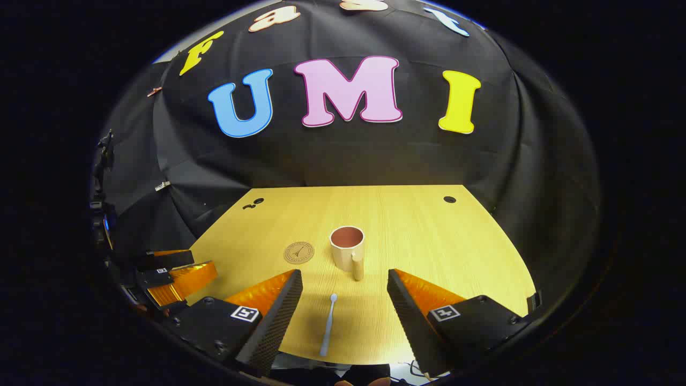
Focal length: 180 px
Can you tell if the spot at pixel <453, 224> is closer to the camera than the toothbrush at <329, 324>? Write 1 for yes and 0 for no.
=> 0
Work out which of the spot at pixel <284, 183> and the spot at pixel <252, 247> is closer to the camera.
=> spot at pixel <252, 247>
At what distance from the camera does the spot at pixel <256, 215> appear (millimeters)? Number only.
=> 636
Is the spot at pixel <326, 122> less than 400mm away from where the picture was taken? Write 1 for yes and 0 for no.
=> 0
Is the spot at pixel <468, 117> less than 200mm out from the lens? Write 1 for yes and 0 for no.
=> 0
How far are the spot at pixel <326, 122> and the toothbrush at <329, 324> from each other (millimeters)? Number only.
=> 663
